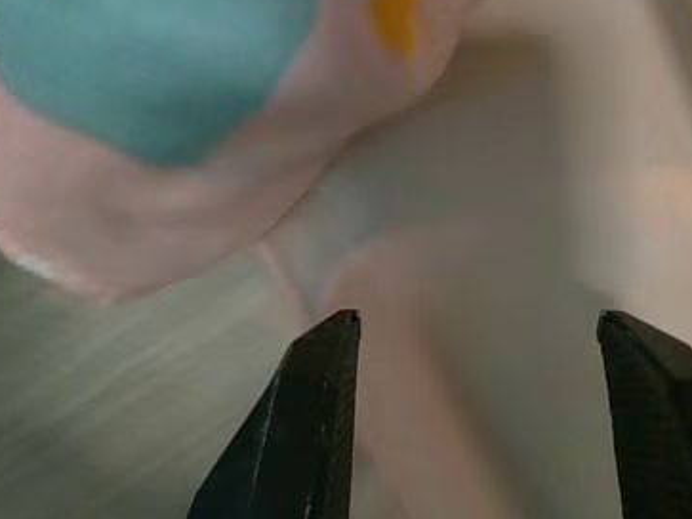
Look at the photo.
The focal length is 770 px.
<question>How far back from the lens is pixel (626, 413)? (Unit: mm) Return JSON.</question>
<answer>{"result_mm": 99}</answer>
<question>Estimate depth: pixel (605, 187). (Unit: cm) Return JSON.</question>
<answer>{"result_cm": 14.3}</answer>
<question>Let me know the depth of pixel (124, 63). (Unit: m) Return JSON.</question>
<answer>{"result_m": 0.100}</answer>
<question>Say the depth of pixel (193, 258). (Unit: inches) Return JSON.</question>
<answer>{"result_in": 5.8}</answer>
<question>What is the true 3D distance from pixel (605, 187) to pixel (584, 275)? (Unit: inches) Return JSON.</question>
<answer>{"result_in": 0.7}</answer>
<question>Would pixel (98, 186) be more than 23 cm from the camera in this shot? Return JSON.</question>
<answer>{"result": false}</answer>
